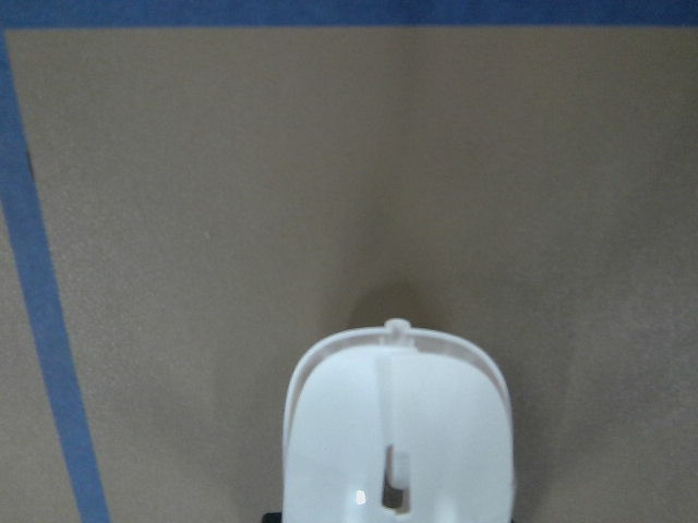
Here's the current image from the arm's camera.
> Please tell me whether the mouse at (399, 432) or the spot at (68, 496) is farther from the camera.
The spot at (68, 496).
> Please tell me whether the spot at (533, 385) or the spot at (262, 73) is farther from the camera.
The spot at (533, 385).
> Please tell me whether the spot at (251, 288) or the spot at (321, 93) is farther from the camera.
The spot at (251, 288).
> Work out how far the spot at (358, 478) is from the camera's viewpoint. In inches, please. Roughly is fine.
Around 5 inches.
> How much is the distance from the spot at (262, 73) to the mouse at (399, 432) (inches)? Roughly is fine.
Around 4 inches.
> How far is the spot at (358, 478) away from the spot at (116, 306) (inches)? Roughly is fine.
Around 3 inches.
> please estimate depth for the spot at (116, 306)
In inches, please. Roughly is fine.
Around 6 inches.
